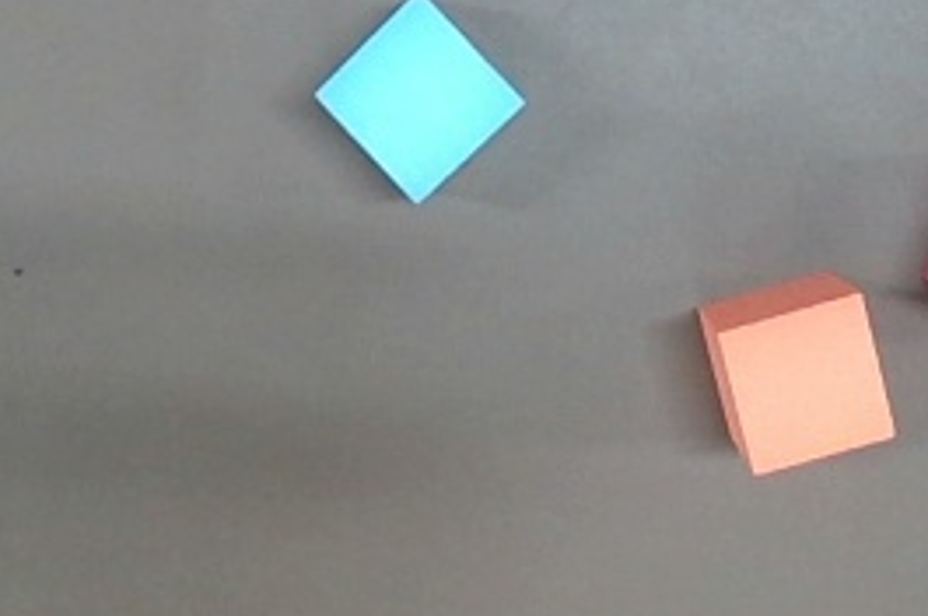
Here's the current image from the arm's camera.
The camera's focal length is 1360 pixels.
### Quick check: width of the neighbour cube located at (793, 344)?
~65 mm

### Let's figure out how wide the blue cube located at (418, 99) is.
~59 mm

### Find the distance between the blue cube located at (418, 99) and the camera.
~532 mm

